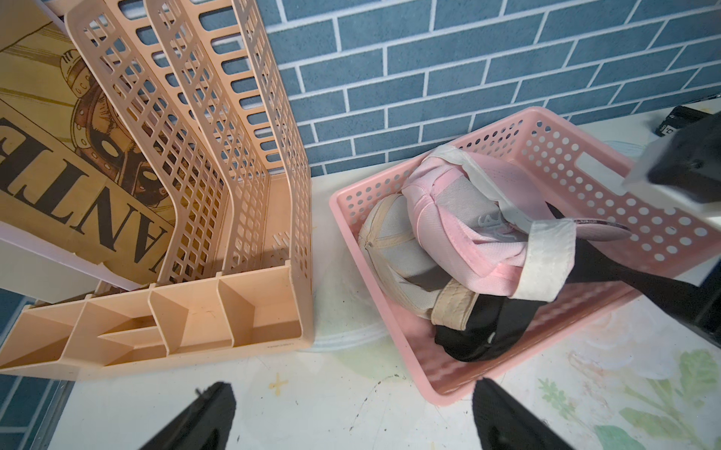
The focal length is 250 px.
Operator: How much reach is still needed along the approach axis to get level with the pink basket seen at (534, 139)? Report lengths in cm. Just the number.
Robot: 34.4
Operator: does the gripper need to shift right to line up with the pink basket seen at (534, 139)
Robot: Yes
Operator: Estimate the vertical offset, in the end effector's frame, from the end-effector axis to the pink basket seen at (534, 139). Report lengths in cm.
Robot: 4.5 up
